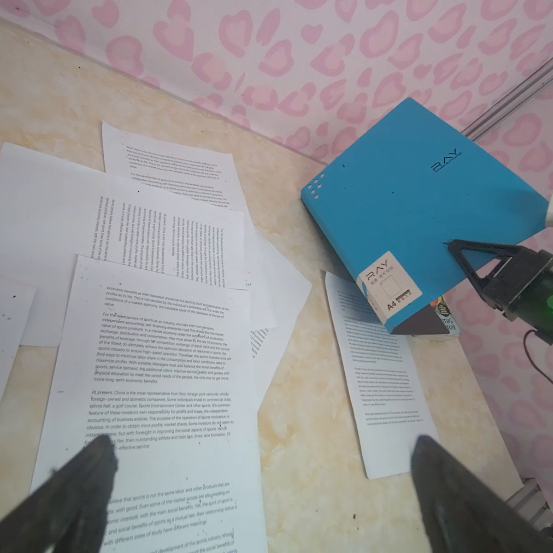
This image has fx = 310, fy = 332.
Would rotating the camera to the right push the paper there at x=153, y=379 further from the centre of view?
yes
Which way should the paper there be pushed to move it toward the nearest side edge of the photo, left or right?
left
